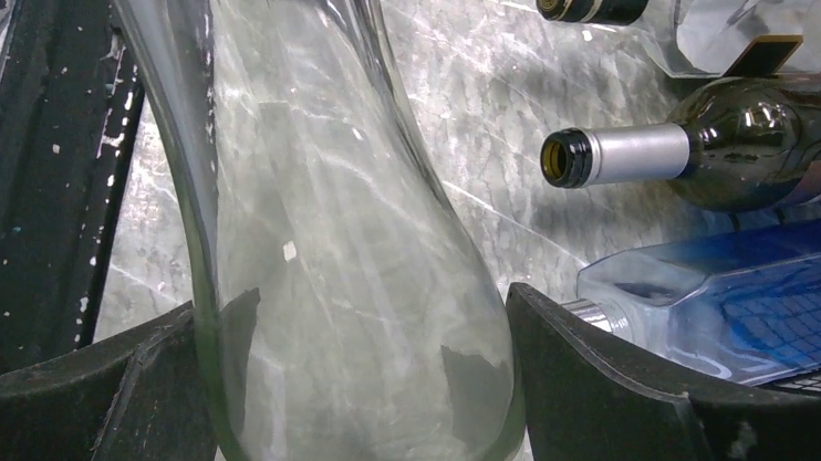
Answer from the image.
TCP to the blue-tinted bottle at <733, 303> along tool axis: 3.1cm
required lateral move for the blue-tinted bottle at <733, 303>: right
